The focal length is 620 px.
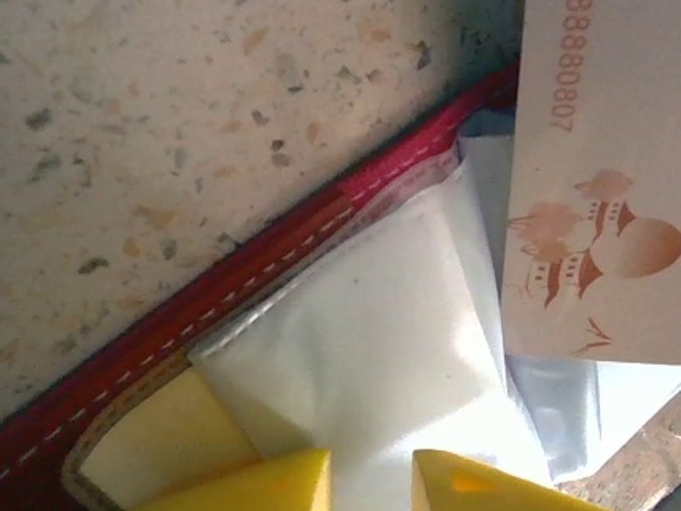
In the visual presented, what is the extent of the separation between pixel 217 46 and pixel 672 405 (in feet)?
0.647

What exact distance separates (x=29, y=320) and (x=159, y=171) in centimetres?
2.0

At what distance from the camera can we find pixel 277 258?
0.078m

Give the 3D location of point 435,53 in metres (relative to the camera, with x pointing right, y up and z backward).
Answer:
(0.013, 0.027, -0.083)

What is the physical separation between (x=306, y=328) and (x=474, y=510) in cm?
3.0

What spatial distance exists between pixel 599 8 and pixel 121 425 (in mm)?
71

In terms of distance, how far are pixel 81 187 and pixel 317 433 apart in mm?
48

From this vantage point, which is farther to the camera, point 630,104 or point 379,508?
point 379,508

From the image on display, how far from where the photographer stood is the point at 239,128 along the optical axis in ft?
0.228

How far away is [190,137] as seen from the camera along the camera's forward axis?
66 mm

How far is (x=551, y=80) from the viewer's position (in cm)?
7.0

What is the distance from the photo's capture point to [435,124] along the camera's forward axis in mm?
86

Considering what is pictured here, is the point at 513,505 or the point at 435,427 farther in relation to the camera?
the point at 435,427

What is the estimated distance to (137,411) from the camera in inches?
2.93

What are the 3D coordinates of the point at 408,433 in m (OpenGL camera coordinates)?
(0.011, -0.029, -0.100)

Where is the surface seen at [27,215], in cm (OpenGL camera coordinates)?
(-3.0, 0.4, -6.0)

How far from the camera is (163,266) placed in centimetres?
7.0

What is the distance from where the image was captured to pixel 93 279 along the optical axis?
66 millimetres

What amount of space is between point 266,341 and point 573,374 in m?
0.066

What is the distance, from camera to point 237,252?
0.076 metres
